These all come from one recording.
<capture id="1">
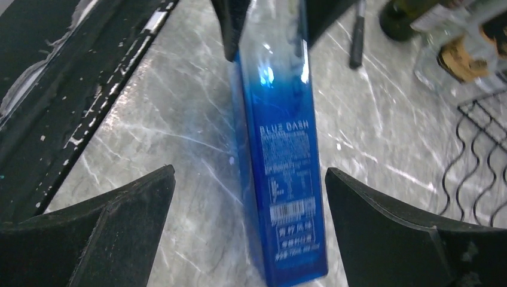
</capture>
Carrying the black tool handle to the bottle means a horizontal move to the left in the frame.
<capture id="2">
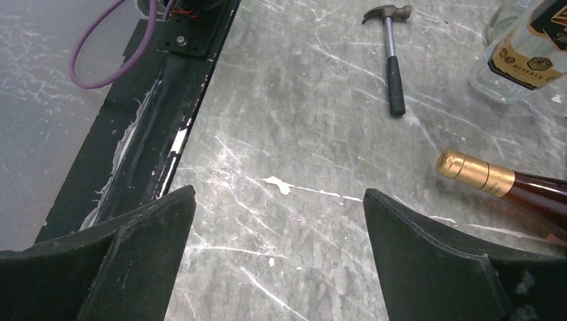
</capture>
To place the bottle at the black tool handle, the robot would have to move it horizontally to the left in the image.
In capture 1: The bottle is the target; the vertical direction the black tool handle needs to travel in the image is down.
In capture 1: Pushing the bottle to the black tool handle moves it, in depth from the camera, farther
